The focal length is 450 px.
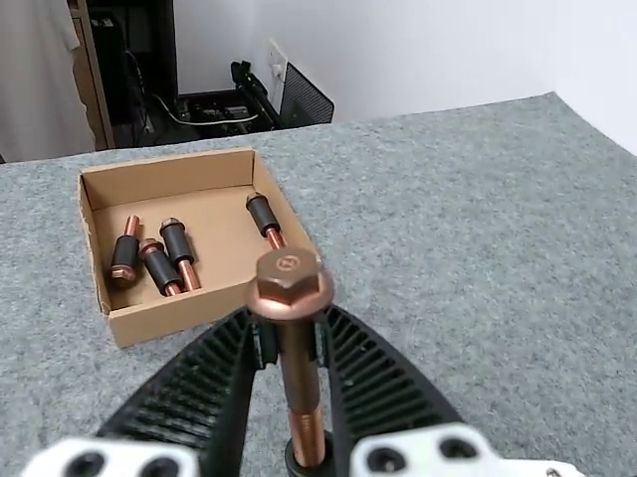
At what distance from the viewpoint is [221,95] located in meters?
1.749

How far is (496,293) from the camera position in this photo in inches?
15.65

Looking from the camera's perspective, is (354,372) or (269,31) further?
(269,31)

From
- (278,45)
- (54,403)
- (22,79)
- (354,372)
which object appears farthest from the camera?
(278,45)

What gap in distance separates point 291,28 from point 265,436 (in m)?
1.326

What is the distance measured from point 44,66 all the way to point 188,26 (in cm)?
81.0

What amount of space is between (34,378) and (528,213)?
18.64 inches

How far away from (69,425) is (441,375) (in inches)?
10.18

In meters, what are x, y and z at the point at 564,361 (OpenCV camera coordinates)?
(0.199, 0.098, 0.349)

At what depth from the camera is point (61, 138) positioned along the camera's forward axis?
969mm

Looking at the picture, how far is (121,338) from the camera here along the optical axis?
1.087 ft

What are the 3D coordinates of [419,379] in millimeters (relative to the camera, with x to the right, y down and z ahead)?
(24, 31, 95)

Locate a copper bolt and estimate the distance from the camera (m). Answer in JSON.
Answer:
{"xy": [290, 287], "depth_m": 0.117}

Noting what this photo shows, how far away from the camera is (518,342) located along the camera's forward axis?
36.0cm

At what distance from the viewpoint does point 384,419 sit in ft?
0.284

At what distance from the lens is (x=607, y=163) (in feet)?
1.839

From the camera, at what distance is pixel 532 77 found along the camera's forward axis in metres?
0.708

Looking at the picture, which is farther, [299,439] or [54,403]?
[54,403]
